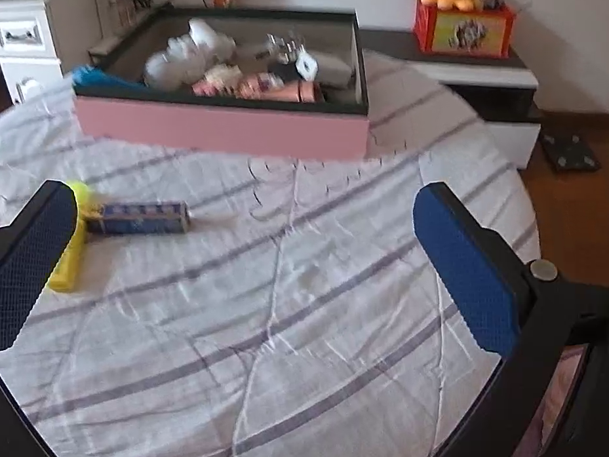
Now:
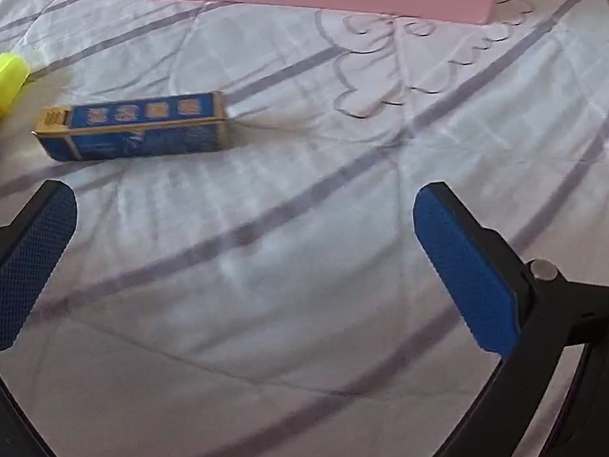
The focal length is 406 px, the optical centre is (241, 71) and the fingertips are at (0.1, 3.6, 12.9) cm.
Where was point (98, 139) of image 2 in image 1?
[117, 223]
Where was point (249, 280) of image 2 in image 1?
[191, 293]
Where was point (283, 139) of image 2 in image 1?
[217, 229]
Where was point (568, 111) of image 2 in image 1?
[405, 213]
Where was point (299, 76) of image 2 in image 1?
[231, 195]
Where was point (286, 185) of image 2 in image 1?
[216, 251]
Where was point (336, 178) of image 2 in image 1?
[243, 248]
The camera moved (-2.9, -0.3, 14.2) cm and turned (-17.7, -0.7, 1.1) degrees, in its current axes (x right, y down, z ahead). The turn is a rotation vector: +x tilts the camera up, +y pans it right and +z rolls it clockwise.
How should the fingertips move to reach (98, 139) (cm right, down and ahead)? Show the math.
In image 1: (117, 223)
Lens distortion: too large to triangulate
Depth by eye ~ 15.1 cm
Right of the camera ~ -5.6 cm
Down from the camera ~ 2.7 cm
Offset = (right, down, depth) - fingertips = (-5.6, 2.7, 15.1) - (0.1, 3.6, 12.9) = (-5.7, -0.9, 2.2) cm
Would closing now pinch that exact spot? no
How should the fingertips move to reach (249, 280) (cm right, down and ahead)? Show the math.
In image 1: (191, 293)
Lens distortion: too large to triangulate
Depth by eye ~ 11.9 cm
Right of the camera ~ 0.2 cm
Down from the camera ~ 6.7 cm
Offset = (right, down, depth) - fingertips = (0.2, 6.7, 11.9) - (0.1, 3.6, 12.9) = (0.1, 3.1, -1.0) cm
Would closing now pinch that exact spot? no
